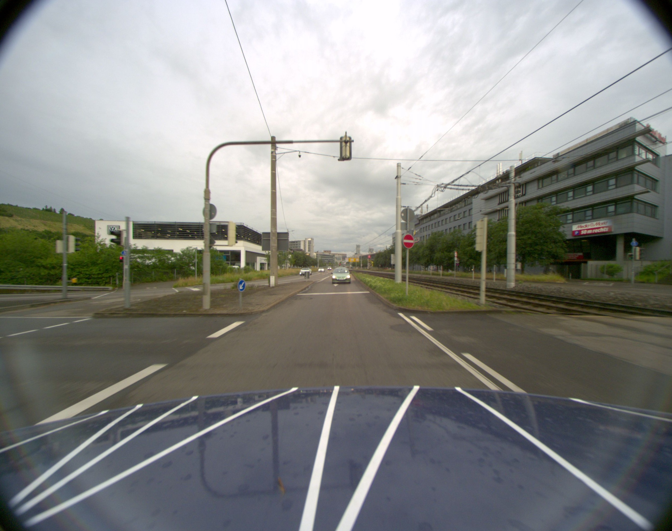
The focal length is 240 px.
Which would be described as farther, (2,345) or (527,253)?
(527,253)

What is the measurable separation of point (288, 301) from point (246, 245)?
55451 mm

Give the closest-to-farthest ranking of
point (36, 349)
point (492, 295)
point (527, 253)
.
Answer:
point (36, 349), point (492, 295), point (527, 253)

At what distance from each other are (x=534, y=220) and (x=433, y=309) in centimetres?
3181

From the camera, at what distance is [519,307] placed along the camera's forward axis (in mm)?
10304

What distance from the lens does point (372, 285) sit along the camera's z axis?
15.1 metres

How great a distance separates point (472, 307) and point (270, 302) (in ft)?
26.4

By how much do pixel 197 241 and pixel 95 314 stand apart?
190 feet

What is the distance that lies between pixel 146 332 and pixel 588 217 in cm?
5065

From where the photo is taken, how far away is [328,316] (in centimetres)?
795

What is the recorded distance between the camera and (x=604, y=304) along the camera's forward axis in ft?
35.0

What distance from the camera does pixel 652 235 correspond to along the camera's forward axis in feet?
105

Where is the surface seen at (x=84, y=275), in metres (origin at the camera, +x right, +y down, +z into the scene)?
(-22.10, 0.61, 20.64)

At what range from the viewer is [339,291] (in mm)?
15855

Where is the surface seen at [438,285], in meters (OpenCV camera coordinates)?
(9.45, 1.60, 22.16)

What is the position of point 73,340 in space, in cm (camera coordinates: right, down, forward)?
(-642, 175, 574)

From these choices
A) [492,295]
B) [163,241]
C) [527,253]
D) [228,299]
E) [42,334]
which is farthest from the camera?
[163,241]

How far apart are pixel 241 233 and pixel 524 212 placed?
6845 centimetres

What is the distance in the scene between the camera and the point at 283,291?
612 inches

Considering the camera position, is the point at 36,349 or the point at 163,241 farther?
the point at 163,241

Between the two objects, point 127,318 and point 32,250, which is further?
point 32,250

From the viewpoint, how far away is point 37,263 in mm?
19714

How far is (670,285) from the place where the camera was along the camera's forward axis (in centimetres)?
2182
